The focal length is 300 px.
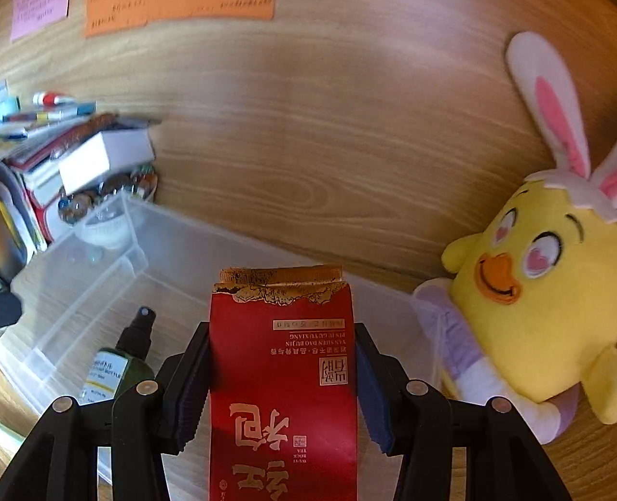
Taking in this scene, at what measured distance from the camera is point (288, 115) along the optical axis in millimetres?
227

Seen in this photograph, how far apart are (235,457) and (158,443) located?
34mm

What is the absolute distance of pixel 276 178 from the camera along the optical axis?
266 millimetres

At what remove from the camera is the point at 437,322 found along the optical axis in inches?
6.47

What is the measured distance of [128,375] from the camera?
5.31 inches

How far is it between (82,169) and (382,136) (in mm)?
261

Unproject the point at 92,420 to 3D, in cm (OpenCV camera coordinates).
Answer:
(-5.8, 4.7, 5.6)

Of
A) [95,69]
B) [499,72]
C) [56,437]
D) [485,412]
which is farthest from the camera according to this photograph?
[95,69]

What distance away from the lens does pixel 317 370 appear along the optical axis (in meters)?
0.10

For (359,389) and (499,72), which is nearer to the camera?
(359,389)

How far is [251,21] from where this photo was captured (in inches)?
7.02

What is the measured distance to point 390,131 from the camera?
219 millimetres

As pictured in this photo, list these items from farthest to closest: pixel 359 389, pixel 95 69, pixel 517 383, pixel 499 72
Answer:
pixel 95 69 → pixel 499 72 → pixel 517 383 → pixel 359 389

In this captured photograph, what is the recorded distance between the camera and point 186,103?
232 mm

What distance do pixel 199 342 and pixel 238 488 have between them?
0.182 feet

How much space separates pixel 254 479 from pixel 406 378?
0.201ft

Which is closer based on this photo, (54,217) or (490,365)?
(490,365)

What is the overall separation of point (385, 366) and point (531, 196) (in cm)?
15.6

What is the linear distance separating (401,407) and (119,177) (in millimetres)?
290

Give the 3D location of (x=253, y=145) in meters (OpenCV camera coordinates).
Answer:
(-0.047, -0.093, 0.249)

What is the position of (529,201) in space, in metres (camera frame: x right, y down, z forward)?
(0.146, -0.033, 0.154)

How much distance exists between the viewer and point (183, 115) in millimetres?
239

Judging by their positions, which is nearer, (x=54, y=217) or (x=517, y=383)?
(x=517, y=383)
